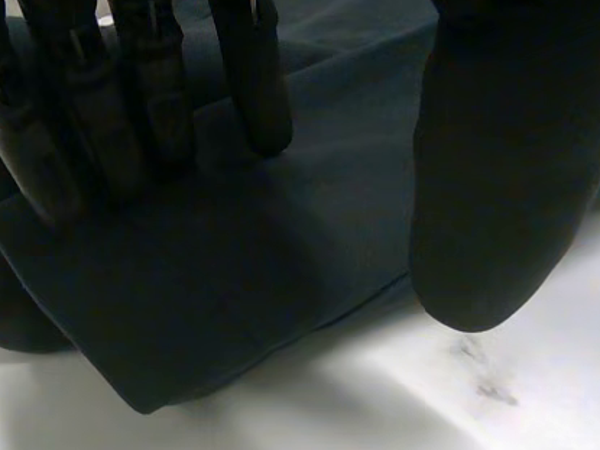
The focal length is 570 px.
Q: Would you say the spot at x=489, y=378 or the spot at x=589, y=268 is farther from the camera?
A: the spot at x=589, y=268
Q: Estimate depth: the spot at x=214, y=424.
A: 267 mm
Q: Report the depth value at the spot at x=395, y=372.
A: 287 mm
Q: How far from the spot at x=551, y=440 is the spot at x=489, y=378?
A: 38 mm
Q: Find the depth of the spot at x=437, y=421.
A: 267 mm
Q: Depth to the spot at x=551, y=440, please.
A: 260 mm
Q: Can you measure the spot at x=395, y=372 to the spot at x=214, y=424?
A: 94 mm
